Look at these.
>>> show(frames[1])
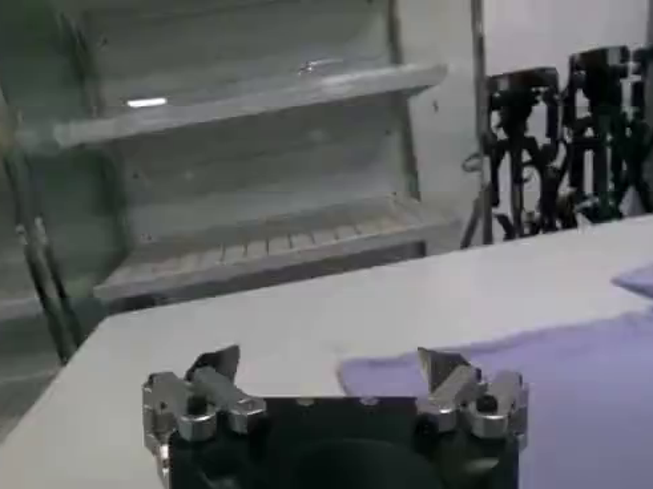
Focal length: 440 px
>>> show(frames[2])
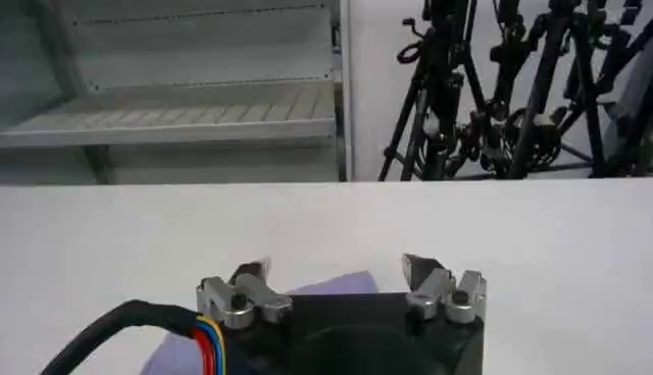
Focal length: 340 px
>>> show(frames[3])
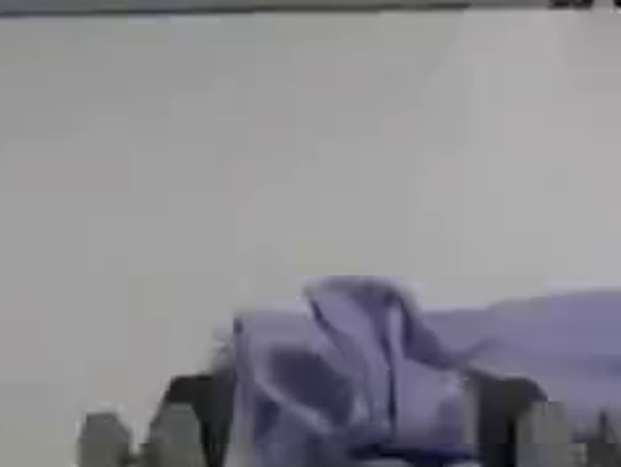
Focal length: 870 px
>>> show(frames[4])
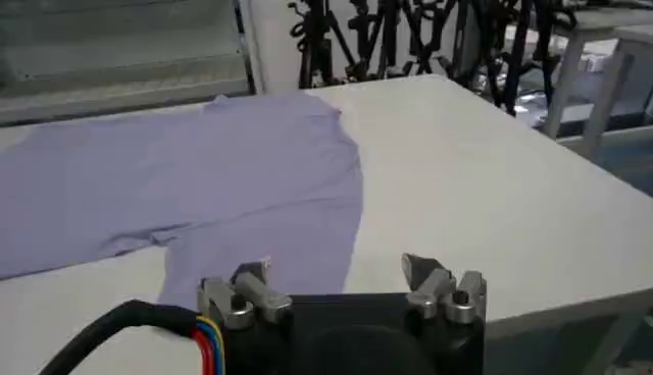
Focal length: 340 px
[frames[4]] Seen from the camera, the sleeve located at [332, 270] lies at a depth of 29.5 cm.
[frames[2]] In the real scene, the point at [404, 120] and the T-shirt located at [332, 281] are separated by 87.6 cm, point to point.
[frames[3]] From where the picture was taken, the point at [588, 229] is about 37.9 cm away.
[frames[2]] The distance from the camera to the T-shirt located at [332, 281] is 26.8 cm.
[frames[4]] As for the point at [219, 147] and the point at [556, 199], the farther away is the point at [219, 147].
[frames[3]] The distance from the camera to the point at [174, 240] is 36.3 cm.
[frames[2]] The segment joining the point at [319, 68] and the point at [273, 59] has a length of 15.0 cm.
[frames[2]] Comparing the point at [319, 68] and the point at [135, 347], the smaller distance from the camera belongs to the point at [135, 347].
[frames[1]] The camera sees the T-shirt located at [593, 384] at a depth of 35.9 cm.
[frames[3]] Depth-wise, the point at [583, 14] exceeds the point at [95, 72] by 13.9 cm.
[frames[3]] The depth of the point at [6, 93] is 50.4 cm.
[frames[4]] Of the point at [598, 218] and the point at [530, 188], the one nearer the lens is the point at [598, 218].
